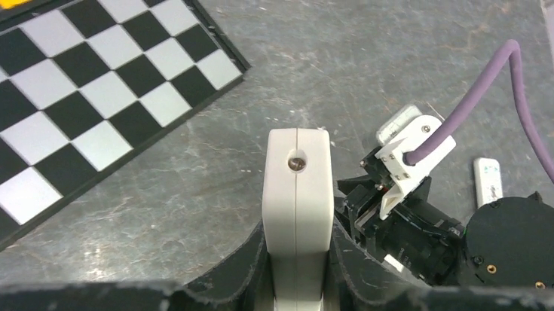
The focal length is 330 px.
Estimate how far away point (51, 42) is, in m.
0.294
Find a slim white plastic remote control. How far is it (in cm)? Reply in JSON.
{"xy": [485, 165], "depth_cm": 54.0}
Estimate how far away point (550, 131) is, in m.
0.672
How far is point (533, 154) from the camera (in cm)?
63.5
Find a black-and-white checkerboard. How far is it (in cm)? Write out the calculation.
Pixel: (99, 71)
Endpoints: (14, 24), (116, 168)
Span in pixels = sqrt((116 - 14)**2 + (168 - 24)**2) = 176 px
Real span ~ 15.0 cm
Distance = focal length * real span / span in pixels = 330 * 15.0 / 176 = 28.1 cm
